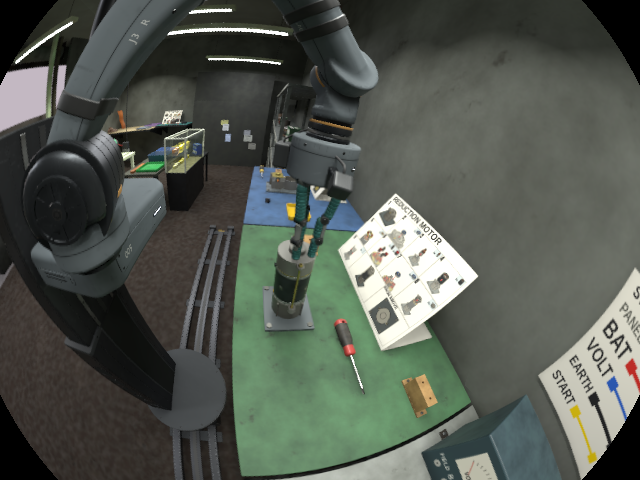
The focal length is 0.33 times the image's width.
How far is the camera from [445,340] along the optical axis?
0.52 meters

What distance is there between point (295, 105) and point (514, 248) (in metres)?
4.32

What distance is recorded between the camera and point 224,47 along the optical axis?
8.811 ft

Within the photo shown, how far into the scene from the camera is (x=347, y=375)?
1.375 feet

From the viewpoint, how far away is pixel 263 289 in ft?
1.87

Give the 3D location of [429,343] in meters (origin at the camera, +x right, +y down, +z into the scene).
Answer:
(0.324, 0.306, 0.526)

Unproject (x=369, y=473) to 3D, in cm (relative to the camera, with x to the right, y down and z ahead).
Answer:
(9.5, 44.9, 22.5)

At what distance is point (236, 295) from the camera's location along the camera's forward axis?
1.769ft

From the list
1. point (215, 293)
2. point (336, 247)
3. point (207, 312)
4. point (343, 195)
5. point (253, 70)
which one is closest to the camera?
point (343, 195)

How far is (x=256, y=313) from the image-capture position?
51.0 cm

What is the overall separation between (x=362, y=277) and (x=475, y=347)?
0.41 m

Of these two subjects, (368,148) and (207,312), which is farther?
(207,312)

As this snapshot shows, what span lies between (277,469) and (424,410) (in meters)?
0.35

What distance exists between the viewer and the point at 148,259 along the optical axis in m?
1.52

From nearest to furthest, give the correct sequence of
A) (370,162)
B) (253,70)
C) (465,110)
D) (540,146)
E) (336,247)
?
1. (540,146)
2. (465,110)
3. (336,247)
4. (370,162)
5. (253,70)

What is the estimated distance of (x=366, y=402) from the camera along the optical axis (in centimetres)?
36.7

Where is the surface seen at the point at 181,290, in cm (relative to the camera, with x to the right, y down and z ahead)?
(-108.1, 39.4, 139.8)

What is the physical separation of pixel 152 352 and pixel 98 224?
30.22 inches

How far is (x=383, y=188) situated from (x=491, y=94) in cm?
60.9

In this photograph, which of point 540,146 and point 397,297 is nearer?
point 540,146

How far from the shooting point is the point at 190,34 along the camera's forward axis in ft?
7.23

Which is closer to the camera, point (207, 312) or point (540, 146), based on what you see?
point (540, 146)

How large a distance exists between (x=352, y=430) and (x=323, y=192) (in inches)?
45.18
